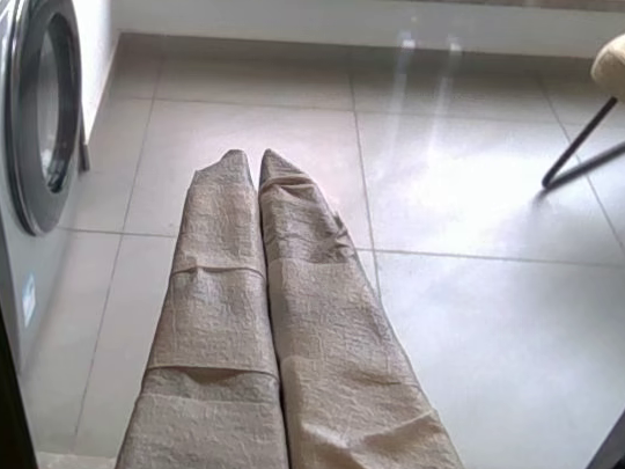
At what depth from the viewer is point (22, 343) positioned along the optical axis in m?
1.286

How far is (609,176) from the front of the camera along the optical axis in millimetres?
2004

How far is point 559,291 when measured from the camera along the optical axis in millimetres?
1727

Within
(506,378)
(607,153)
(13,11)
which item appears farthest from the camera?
(607,153)

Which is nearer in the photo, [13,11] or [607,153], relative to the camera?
[13,11]

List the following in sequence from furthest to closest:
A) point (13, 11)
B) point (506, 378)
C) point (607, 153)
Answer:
point (607, 153), point (506, 378), point (13, 11)

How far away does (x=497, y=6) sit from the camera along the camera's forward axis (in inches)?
85.76

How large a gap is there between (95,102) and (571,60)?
136.2 cm

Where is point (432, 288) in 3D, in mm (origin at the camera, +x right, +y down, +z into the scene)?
(251, 121, 1691)

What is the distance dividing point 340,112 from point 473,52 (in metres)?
0.483

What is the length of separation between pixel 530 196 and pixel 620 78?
1.127 ft

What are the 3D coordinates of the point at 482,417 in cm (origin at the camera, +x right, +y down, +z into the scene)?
(31.0, 34.5, 148.2)

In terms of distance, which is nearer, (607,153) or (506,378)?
(506,378)

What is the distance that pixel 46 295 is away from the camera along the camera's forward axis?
4.645 feet

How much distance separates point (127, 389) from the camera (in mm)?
1393

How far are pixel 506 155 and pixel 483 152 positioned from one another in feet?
0.188

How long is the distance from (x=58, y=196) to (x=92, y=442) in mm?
447

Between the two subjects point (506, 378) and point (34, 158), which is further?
point (506, 378)

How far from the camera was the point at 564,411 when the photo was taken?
1511mm

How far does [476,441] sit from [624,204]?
0.799m

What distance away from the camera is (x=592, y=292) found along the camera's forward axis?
1731 millimetres

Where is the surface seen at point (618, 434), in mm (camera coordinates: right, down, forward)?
(408, 273, 1102)

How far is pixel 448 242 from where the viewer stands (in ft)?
5.873
